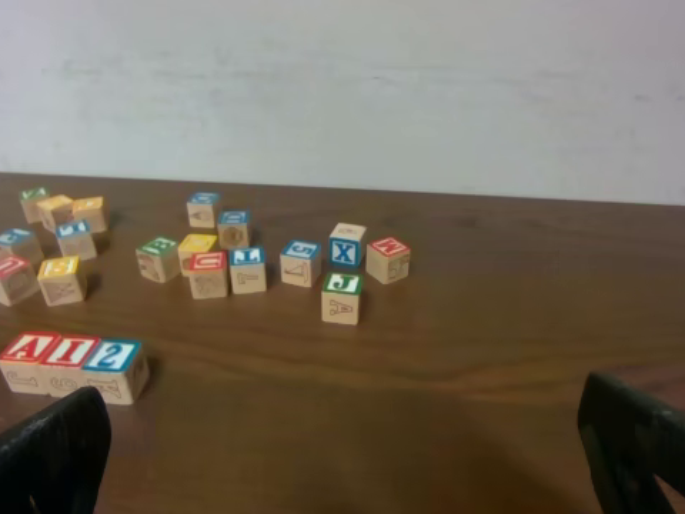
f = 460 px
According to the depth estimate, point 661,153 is 22.5 inches from the camera.
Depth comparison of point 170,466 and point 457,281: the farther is point 457,281.
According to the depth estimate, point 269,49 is 21.5 inches from the camera.
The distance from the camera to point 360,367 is 13.4 inches.
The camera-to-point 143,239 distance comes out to 19.6 inches.
